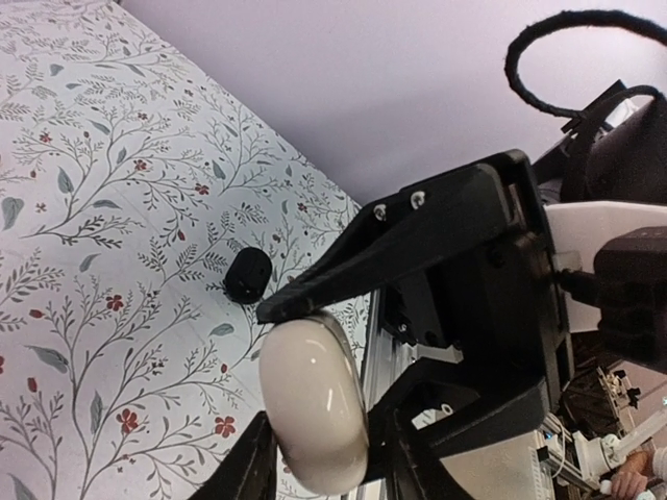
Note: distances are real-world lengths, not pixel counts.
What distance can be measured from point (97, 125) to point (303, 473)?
1.264 feet

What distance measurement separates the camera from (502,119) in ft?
1.86

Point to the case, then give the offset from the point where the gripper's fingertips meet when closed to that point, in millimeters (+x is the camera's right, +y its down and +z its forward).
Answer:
(313, 407), offset (-4, -15, -19)

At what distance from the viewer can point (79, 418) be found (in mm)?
163

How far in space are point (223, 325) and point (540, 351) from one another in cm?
25.0

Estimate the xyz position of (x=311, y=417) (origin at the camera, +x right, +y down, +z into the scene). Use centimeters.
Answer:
(-0.4, 3.9, 7.5)

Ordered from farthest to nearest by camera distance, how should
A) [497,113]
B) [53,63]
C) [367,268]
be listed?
1. [497,113]
2. [53,63]
3. [367,268]

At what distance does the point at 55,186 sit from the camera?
0.782ft

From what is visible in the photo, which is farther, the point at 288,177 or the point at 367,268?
the point at 288,177

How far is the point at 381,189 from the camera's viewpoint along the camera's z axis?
0.68 meters

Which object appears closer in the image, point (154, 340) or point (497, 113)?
point (154, 340)

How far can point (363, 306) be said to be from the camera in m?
0.45

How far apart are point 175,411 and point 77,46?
1.559ft

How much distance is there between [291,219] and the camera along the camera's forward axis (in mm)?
465

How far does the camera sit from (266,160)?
511 millimetres

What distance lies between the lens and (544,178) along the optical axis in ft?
0.66

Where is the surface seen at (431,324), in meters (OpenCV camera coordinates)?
(0.044, 0.034, 0.147)

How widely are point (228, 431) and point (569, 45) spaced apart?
74.3 cm
